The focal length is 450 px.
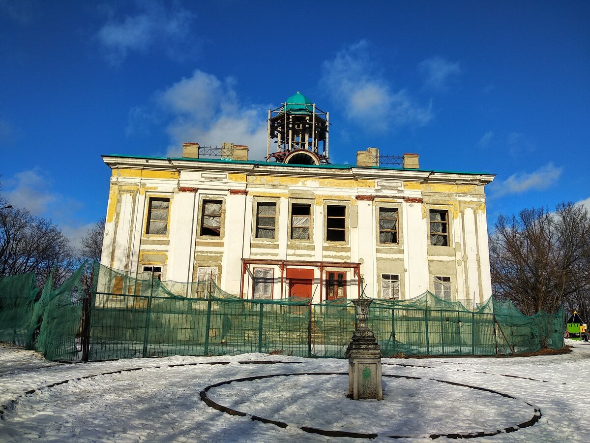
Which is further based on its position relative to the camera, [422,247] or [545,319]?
[422,247]

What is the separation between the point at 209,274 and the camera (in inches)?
964

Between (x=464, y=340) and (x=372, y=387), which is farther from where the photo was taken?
(x=464, y=340)

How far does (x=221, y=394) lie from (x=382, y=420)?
303 centimetres

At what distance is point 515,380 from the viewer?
1134cm

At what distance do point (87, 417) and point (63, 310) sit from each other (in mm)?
7440

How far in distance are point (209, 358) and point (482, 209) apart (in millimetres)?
19221

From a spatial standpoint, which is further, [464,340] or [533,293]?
[533,293]

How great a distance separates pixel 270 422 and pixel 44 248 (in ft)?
152

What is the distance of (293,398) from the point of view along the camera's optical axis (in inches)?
318

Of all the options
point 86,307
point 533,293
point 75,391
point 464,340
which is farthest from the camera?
point 533,293

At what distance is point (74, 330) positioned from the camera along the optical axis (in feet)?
42.8

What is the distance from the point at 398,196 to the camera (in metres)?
26.2

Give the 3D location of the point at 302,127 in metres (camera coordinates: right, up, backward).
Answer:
(0.54, 7.15, -34.25)

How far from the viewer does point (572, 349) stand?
23.4 m

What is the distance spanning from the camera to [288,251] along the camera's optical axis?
2520cm

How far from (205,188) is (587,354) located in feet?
67.8

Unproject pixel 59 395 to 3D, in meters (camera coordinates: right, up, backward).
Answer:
(-4.00, -2.96, -7.66)

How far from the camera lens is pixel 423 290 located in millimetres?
24984

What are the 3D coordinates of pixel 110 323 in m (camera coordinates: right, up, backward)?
(-5.85, -3.24, -14.34)

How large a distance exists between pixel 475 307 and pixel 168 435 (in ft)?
73.6

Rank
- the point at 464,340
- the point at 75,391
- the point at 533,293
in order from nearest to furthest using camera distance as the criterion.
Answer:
the point at 75,391 → the point at 464,340 → the point at 533,293

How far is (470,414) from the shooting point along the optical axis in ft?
23.4
